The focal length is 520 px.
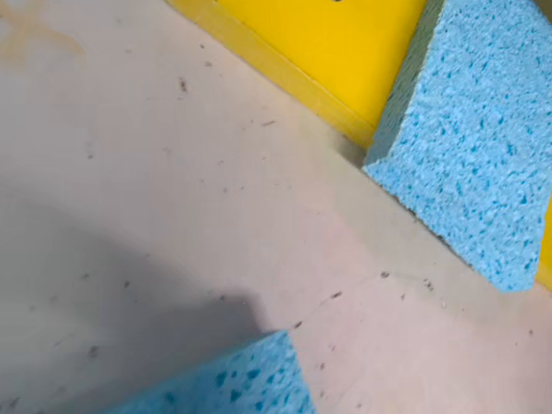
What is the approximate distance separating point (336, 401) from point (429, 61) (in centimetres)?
11.0

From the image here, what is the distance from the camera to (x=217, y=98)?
0.163 m

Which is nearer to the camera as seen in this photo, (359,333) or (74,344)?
(74,344)

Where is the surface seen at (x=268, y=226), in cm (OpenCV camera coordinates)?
(-0.1, 0.6, 16.0)

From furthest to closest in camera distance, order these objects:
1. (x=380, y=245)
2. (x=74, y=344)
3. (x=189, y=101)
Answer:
(x=380, y=245) > (x=189, y=101) > (x=74, y=344)

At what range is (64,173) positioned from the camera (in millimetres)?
137

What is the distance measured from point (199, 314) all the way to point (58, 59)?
7.0 centimetres

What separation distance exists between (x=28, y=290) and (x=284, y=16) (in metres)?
0.102

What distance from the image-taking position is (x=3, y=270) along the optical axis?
0.126m

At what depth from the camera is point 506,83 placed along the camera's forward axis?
0.199m

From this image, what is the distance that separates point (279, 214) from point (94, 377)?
2.57 inches

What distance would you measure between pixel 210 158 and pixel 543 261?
0.484 ft

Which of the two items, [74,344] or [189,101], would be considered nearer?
[74,344]

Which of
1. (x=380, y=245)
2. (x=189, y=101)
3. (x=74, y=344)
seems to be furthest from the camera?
(x=380, y=245)

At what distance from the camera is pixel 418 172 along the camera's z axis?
0.161 m

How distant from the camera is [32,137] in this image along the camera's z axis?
0.136 meters

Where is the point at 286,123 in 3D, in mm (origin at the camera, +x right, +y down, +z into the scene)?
(5, -24, 174)

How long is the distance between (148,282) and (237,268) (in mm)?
25

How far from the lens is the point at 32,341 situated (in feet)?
0.411

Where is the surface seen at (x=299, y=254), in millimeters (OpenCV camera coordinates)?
(8, 15, 163)

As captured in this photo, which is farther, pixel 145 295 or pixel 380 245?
pixel 380 245

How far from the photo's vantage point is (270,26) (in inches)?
6.47

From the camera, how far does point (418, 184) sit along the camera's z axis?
162mm
